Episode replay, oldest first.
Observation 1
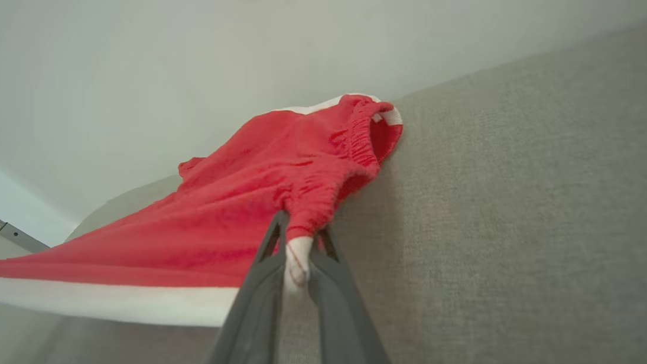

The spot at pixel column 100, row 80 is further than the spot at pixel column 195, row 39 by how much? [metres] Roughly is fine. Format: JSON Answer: {"result_m": 0.07}
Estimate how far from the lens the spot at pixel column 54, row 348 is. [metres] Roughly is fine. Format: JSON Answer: {"result_m": 0.27}
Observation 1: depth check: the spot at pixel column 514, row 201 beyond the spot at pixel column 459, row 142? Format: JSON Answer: {"result": false}
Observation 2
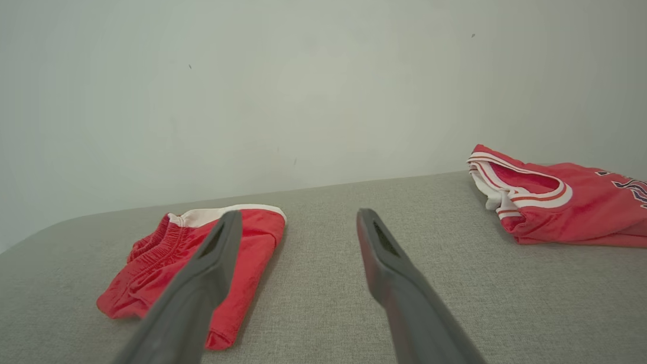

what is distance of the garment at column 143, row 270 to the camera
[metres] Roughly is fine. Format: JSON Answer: {"result_m": 0.26}
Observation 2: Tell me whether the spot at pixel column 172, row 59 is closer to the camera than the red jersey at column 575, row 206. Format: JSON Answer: {"result": false}
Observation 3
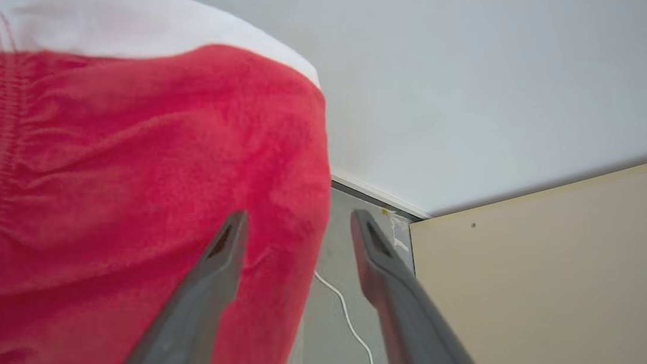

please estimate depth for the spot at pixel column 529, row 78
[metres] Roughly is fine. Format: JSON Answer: {"result_m": 0.44}
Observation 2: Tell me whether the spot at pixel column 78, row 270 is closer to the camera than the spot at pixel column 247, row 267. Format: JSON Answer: {"result": false}
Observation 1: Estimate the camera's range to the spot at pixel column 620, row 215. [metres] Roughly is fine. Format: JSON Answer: {"result_m": 0.13}
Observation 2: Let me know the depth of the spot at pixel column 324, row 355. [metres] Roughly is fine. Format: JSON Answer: {"result_m": 0.21}
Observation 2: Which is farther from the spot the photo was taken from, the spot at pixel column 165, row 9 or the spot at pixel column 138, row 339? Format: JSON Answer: {"result": "spot at pixel column 165, row 9"}
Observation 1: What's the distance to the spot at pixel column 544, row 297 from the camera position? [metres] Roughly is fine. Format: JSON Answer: {"result_m": 0.12}
